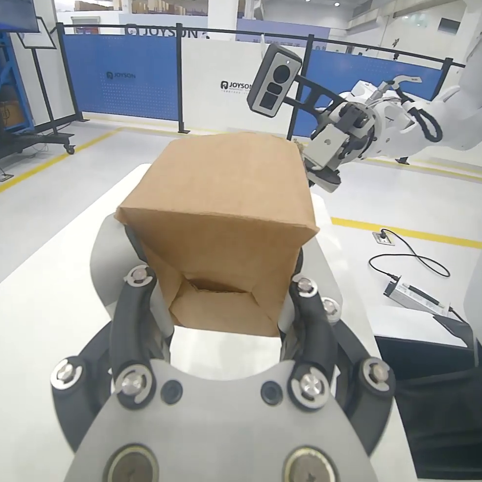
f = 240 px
camera to the carton distance pls
Answer in a sentence.
The camera is 9.3 cm from the carton.
Before I do anything, I need to know how wide the carton is. Tell me briefly.
Something like 7.8 cm.
How long is the carton physically? Answer in a sentence.
It comes to about 10.9 cm.
